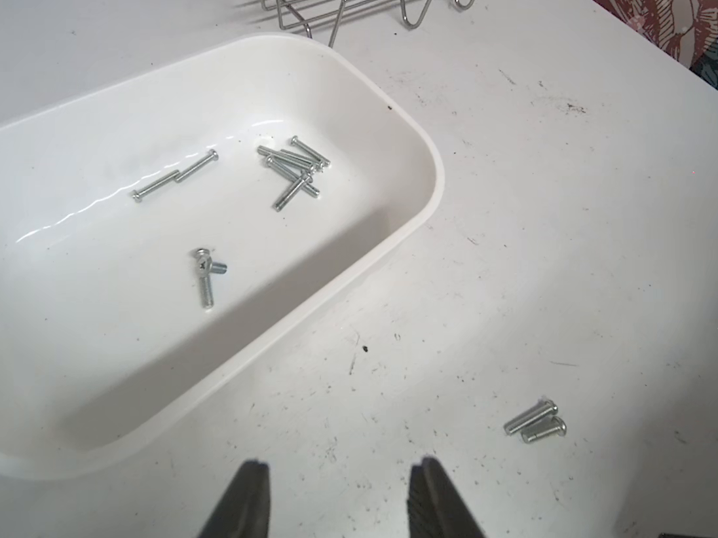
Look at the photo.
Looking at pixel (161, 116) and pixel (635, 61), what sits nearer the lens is pixel (161, 116).
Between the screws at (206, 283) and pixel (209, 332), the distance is 3 cm.
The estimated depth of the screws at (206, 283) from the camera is 25 cm.
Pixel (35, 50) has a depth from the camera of 31 cm.
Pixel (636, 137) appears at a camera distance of 41 cm.
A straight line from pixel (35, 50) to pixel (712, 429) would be 52 cm long.
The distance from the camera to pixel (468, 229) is 31 cm.
